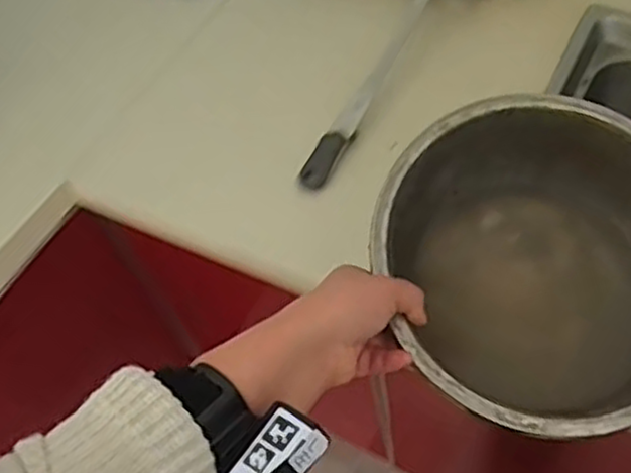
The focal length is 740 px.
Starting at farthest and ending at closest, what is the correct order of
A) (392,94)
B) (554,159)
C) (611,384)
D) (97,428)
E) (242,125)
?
(242,125) → (392,94) → (554,159) → (611,384) → (97,428)

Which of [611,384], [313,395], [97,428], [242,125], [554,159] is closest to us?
[97,428]

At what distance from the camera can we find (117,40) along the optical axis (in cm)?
97.7

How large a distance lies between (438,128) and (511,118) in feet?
0.192

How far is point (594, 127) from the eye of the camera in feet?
1.794

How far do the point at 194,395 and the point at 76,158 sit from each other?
1.874 feet

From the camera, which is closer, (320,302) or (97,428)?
(97,428)

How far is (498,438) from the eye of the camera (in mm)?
1292

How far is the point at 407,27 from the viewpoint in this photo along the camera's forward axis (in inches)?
33.76

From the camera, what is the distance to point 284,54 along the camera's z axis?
956 millimetres

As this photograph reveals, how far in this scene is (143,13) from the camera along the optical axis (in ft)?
3.271

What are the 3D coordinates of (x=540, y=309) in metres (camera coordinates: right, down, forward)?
(0.185, 0.060, 0.590)

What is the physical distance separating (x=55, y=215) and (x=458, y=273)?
1.509 ft

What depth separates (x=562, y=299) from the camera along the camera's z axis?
589 mm

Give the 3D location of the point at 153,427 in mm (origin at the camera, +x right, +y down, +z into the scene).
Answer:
(-79, 94, 378)

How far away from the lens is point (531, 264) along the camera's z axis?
607 millimetres

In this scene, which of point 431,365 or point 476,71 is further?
point 476,71

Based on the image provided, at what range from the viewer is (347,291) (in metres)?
0.461

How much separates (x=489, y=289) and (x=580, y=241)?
0.290 feet

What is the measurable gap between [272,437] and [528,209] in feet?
1.113

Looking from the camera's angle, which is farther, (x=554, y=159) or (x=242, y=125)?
(x=242, y=125)

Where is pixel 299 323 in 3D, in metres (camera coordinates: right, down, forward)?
(-0.008, 0.051, 0.440)

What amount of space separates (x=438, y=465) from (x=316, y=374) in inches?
38.74
